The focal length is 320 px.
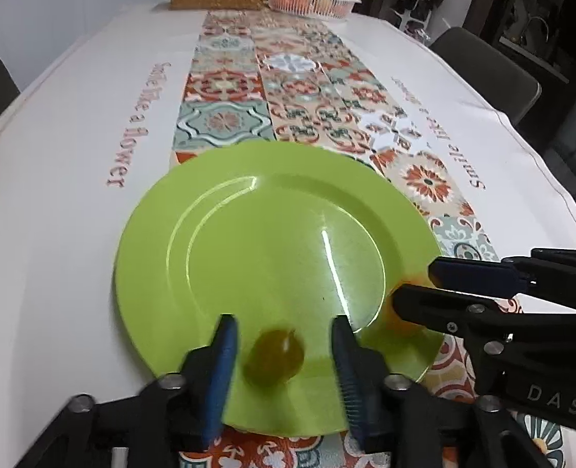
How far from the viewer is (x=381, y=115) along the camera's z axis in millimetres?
370

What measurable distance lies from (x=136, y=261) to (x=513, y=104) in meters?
0.704

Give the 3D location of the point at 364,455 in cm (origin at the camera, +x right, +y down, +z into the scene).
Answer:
(4.3, 12.3, 13.9)

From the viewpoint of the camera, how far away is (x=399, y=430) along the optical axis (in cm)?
5.8

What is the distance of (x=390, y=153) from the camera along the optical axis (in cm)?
31.6

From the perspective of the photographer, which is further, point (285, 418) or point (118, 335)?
point (118, 335)

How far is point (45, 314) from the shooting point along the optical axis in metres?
0.158

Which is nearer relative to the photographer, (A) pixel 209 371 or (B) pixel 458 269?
(A) pixel 209 371

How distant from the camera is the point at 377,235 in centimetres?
22.8

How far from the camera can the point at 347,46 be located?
549 millimetres

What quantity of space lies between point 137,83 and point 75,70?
0.545ft

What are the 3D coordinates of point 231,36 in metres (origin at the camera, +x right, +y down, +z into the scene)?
(-0.104, -0.373, 0.503)

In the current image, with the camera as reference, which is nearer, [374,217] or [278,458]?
[278,458]

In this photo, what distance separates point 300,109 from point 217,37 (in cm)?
30.6

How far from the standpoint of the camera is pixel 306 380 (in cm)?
15.4

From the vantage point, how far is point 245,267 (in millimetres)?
200

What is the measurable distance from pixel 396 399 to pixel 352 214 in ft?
0.600

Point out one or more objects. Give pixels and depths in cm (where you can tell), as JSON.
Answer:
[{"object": "tabletop", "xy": [32, 182], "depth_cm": 22.4}, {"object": "patterned runner", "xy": [236, 101], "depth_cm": 33.9}, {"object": "small yellow-green fruit", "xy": [273, 356]}, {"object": "green plate", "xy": [196, 274], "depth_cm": 19.0}]
